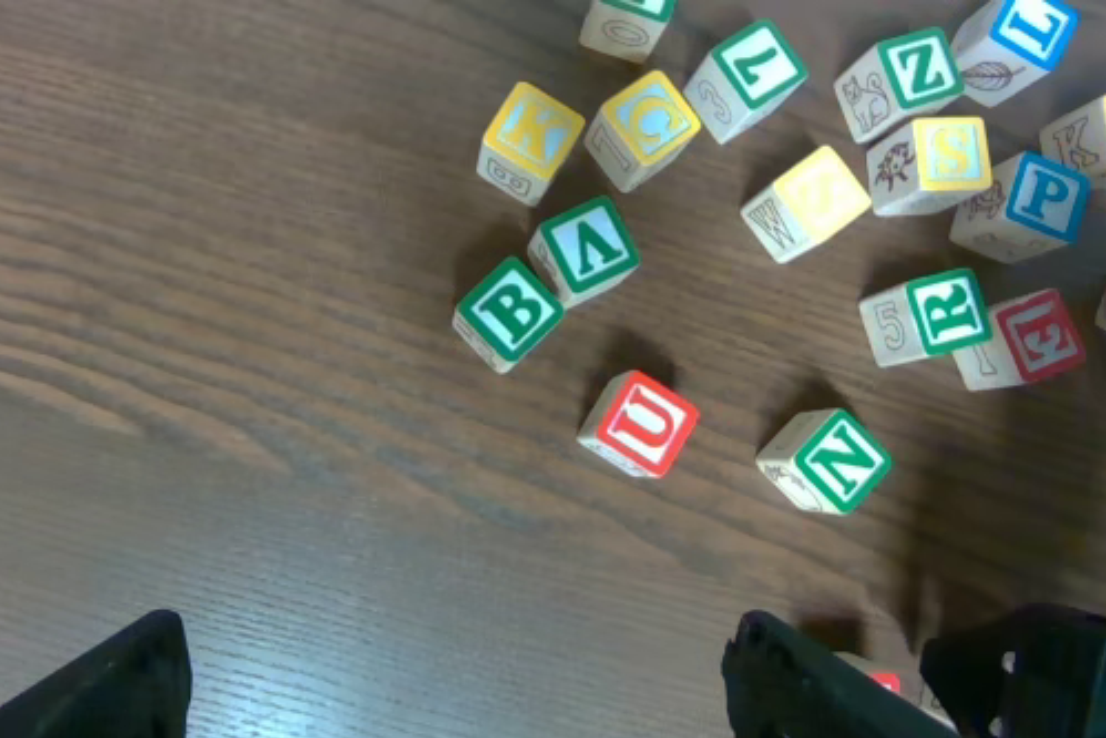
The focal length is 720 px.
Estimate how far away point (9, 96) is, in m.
0.294
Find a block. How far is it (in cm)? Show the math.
Position in the image: (750, 76)
Endpoints: (718, 44), (769, 114)
Apparent size = sqrt((769 - 718)^2 + (114 - 44)^2) = 87 px
Physical size: about 3.4 cm
Distance from the camera = focal length * physical size / apparent size = 720 * 3.4 / 87 = 28.1 cm
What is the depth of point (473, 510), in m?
0.289
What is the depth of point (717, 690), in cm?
28.7
